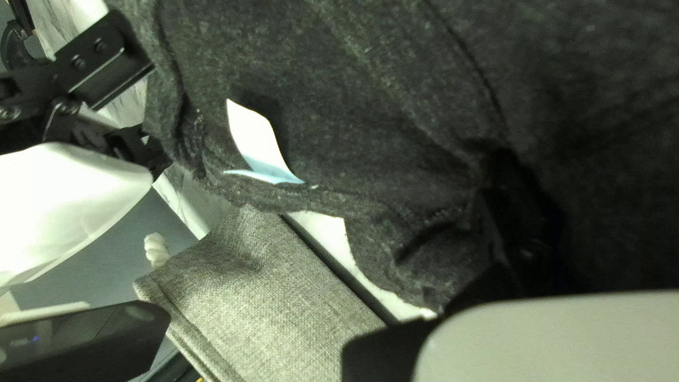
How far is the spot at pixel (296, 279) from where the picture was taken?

roughly 0.371 m

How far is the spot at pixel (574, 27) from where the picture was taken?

roughly 0.093 m

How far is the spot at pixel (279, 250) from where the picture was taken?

roughly 0.383 m

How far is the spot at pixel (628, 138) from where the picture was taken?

roughly 0.095 m

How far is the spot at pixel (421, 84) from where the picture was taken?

roughly 0.117 m

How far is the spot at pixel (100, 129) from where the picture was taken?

roughly 0.292 m

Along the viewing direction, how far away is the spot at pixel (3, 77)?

roughly 0.207 m

